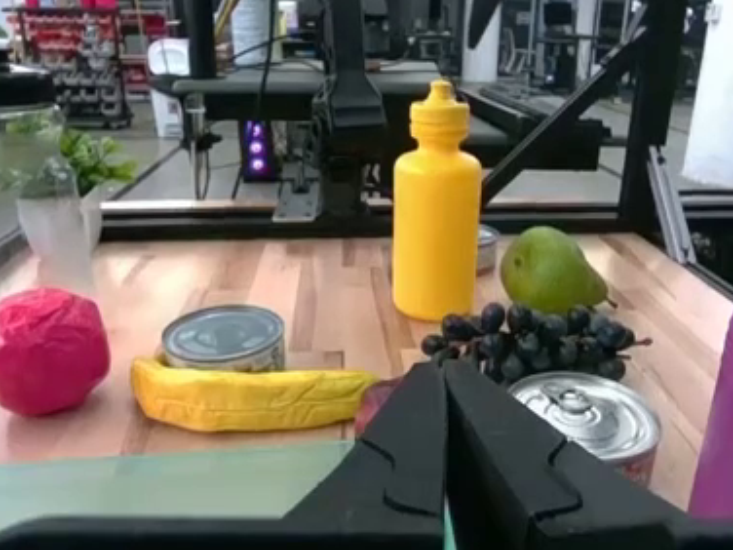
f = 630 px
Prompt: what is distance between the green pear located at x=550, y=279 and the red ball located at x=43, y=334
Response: About 14.8 inches

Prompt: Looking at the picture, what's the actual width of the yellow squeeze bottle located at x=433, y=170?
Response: About 2.7 inches

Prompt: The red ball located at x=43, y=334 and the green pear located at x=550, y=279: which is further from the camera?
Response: The green pear

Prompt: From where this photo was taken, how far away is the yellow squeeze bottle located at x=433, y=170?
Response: About 19.4 inches

